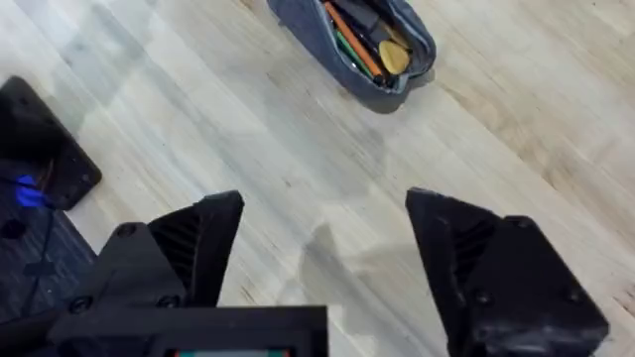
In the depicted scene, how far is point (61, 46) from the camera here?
0.508 meters

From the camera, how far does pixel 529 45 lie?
425mm

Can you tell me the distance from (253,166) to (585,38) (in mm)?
417

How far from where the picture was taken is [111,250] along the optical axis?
13.1cm

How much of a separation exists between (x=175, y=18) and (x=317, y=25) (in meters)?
0.219

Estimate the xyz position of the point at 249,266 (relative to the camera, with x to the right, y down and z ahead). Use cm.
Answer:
(-8.6, 11.1, 43.4)

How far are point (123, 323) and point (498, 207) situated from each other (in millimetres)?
398

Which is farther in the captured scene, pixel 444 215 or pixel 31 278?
pixel 31 278

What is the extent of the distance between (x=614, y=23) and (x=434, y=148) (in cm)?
25.0

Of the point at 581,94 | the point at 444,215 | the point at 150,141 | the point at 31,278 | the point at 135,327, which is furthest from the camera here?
the point at 31,278

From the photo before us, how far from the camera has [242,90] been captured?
464 mm

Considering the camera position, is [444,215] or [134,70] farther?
[134,70]

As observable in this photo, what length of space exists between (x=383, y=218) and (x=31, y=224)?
1593mm

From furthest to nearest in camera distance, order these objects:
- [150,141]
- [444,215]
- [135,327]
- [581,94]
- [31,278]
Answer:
[31,278] > [150,141] > [581,94] > [444,215] > [135,327]

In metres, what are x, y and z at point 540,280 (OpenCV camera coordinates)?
(0.064, 0.031, 0.106)

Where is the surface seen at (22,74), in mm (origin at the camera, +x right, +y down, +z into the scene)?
(-421, -139, 509)

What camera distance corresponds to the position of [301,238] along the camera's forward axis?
43.0cm

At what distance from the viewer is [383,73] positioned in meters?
0.415

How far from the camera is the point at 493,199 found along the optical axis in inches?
16.07

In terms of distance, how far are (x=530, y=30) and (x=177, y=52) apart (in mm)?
442

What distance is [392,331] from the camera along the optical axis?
40.4 centimetres

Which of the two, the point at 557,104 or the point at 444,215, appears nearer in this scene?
the point at 444,215

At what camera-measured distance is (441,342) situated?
39.6 cm
